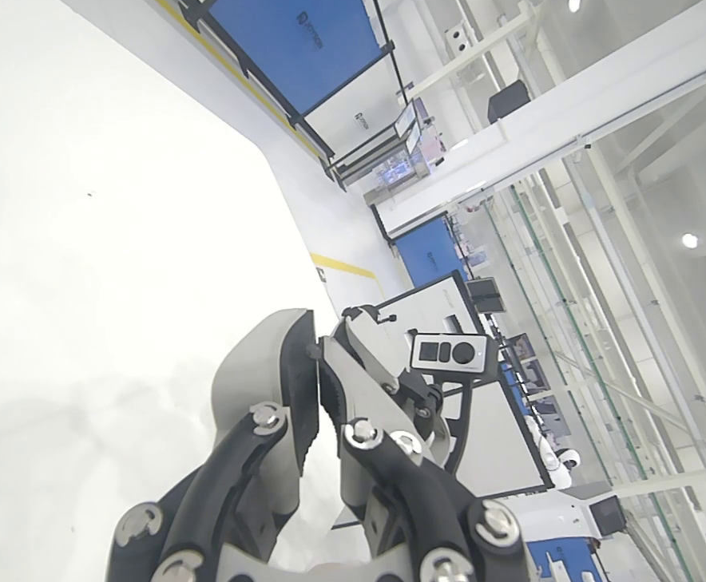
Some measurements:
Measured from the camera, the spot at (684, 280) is 143.6 in away.
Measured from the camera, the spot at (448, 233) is 136.4 in away.
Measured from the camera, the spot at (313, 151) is 103.4 in away.
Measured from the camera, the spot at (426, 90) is 148.1 in away.
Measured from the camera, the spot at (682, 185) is 133.5 in away.
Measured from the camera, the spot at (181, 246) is 13.1 in away.
